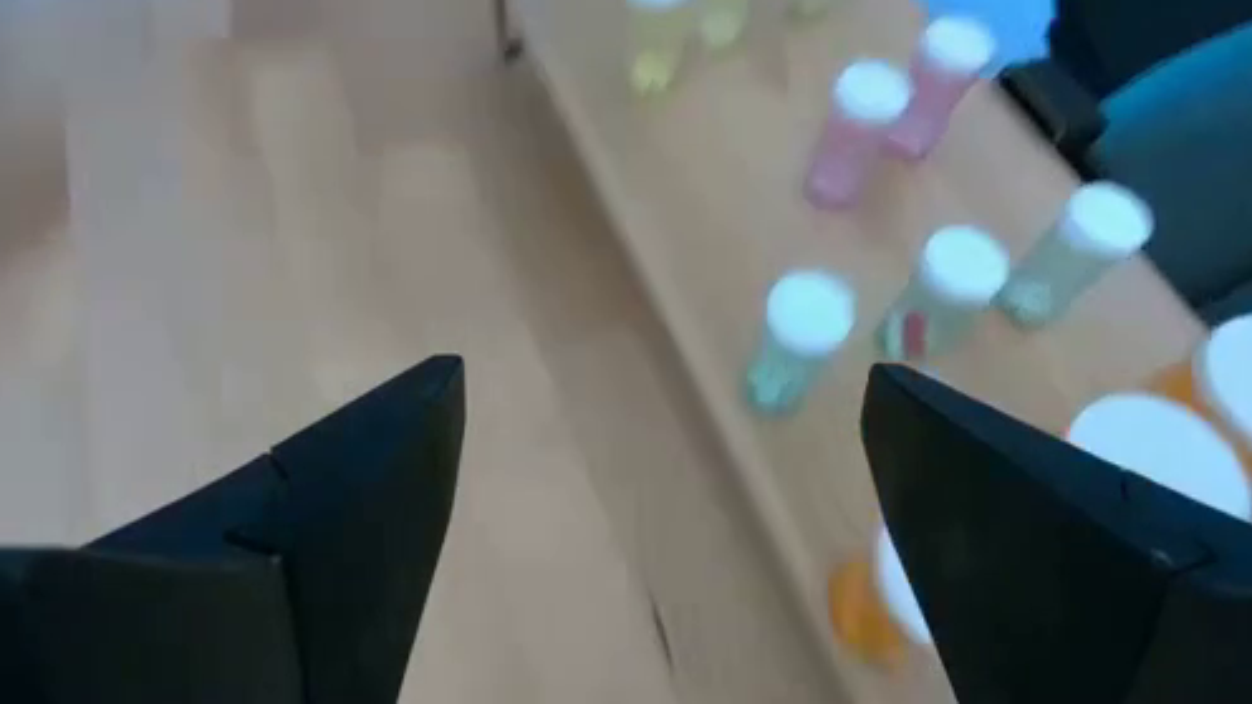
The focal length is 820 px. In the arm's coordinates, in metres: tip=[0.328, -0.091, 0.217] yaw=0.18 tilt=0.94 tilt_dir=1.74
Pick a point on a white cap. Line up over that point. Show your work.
White cap: at (1137, 430)
Going straight down, the gripper lands at: (611, 656)
Error right in the image ≈ 0.145 m
Error up in the image ≈ 0.042 m
Image right, in the arm's axes = (cos(yaw), sin(yaw)) = (cos(0.18), sin(0.18)) = (0.984, 0.179)
Image up, in the arm's axes = (-sin(yaw), cos(yaw)) = (-0.179, 0.984)
Move = error right · image right + error up · image up = 0.145 · (0.984, 0.179) + 0.042 · (-0.179, 0.984) = (0.135, 0.067) m
New position = tip + move = (0.328, -0.091) + (0.135, 0.067) = (0.463, -0.024) m
Distance to move = √(0.135² + 0.067²) = 0.151 m
Lined up before the move (within 0.02 m)? 0.151 ≥ 0.02, so no
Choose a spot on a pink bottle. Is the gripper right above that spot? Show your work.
Pink bottle: at (874, 87)
Going straight down, the gripper lands at: (611, 656)
Error right in the image ≈ 0.096 m
Error up in the image ≈ 0.175 m
Image right, in the arm's axes = (cos(yaw), sin(yaw)) = (cos(0.18), sin(0.18)) = (0.984, 0.179)
Image up, in the arm's axes = (-sin(yaw), cos(yaw)) = (-0.179, 0.984)
Move = error right · image right + error up · image up = 0.096 · (0.984, 0.179) + 0.175 · (-0.179, 0.984) = (0.063, 0.189) m
New position = tip + move = (0.328, -0.091) + (0.063, 0.189) = (0.391, 0.098) m
Distance to move = √(0.063² + 0.189²) = 0.199 m
Lined up (within 0.02 m)? 0.199 ≥ 0.02, so no
